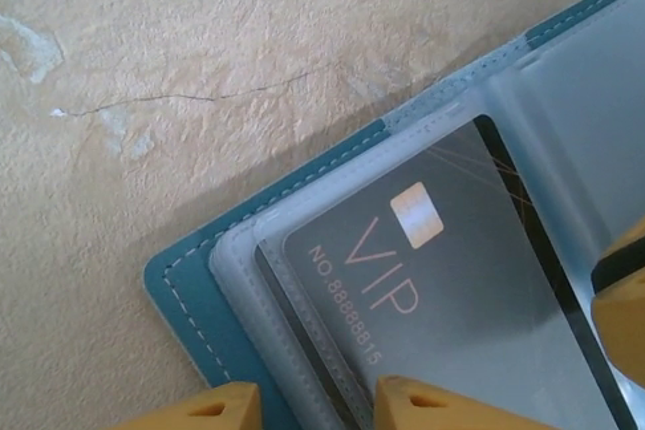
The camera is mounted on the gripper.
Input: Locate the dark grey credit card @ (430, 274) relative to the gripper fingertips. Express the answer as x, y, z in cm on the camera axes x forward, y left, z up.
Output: (1.0, -2.4, 2.2)
